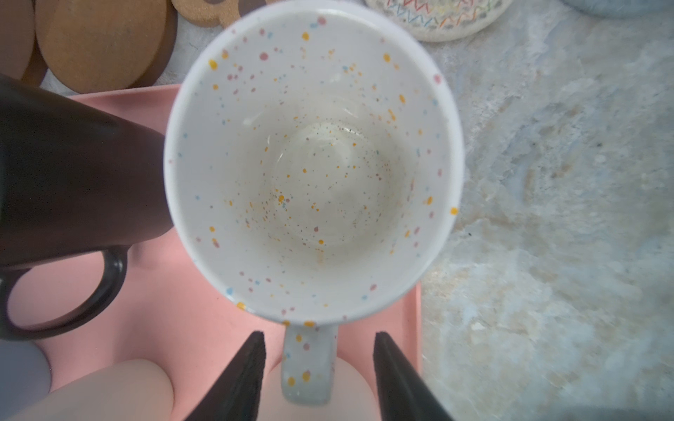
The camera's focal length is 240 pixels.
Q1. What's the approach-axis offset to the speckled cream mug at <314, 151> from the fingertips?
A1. 9.7 centimeters

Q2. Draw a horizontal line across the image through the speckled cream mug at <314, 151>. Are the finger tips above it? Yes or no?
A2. No

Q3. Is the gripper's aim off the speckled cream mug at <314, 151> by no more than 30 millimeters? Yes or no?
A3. No

